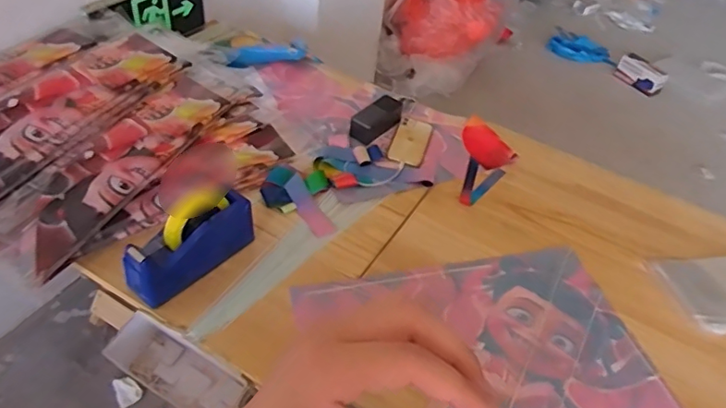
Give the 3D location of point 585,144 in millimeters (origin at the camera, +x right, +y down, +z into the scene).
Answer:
(880, -236, 2156)

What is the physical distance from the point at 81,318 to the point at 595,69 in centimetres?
225.1

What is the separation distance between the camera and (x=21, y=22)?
107.4cm

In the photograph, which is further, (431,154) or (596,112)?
(596,112)

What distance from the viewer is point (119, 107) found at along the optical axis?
981 millimetres

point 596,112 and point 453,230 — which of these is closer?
point 453,230

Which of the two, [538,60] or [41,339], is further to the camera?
[538,60]

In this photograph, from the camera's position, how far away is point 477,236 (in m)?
0.99

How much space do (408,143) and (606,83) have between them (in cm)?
163.1

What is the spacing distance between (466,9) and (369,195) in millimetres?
1342

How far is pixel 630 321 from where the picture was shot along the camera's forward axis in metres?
0.90

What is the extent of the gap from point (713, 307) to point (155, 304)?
0.90 m

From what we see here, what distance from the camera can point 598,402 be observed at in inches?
30.81

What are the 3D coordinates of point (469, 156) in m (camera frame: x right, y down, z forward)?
(0.228, -0.102, 1.163)

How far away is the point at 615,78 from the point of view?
2427 millimetres

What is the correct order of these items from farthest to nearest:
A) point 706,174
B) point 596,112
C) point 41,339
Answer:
point 596,112 → point 706,174 → point 41,339

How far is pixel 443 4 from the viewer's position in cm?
210.6

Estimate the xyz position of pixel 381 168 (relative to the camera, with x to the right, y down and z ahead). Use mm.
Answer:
(36, -71, 1089)

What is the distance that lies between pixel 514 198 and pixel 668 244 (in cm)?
28.9

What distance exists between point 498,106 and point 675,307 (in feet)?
4.77

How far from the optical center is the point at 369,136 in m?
1.11

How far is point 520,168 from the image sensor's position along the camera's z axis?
1.13m

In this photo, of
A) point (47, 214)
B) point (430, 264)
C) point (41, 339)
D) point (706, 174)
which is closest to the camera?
point (47, 214)
